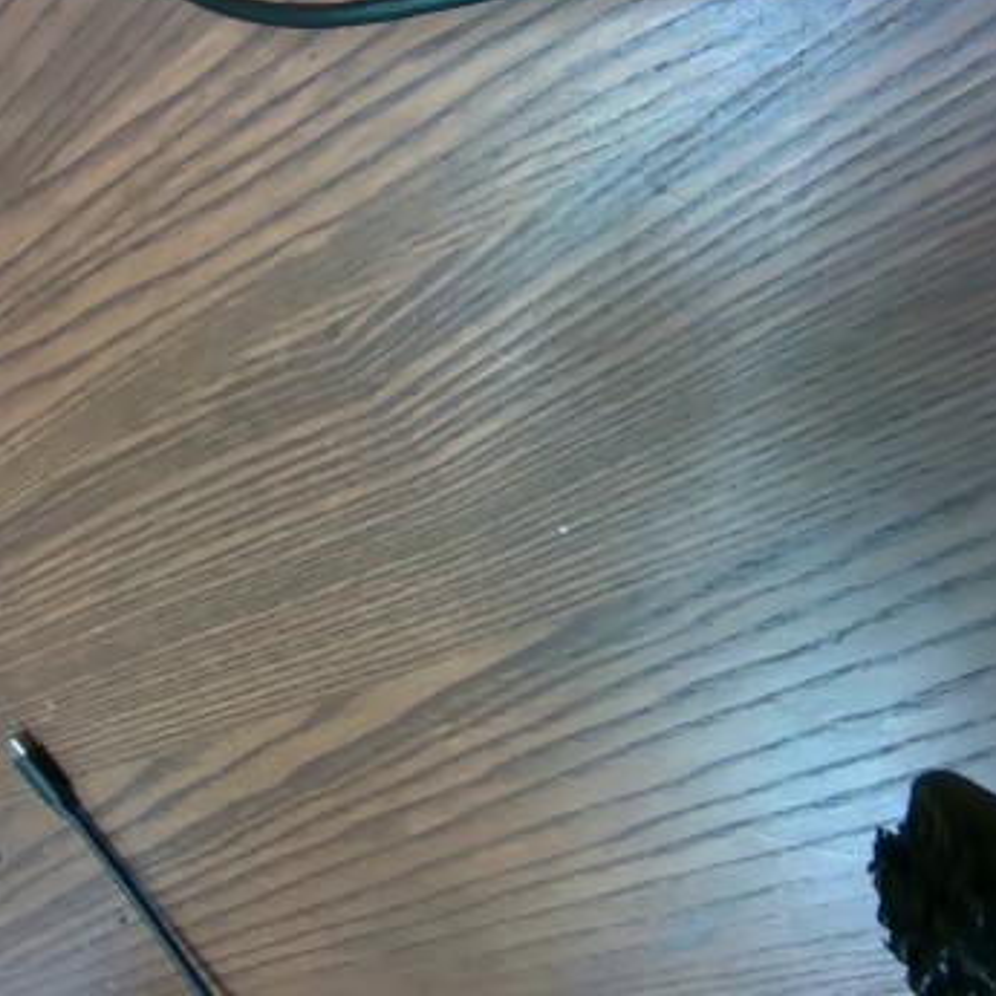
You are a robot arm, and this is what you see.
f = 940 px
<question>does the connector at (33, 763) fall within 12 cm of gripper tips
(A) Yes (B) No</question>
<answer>(B)</answer>
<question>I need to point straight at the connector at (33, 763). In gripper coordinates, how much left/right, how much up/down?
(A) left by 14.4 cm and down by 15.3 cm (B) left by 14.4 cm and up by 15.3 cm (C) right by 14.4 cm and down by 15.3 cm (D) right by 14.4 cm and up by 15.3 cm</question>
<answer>(A)</answer>
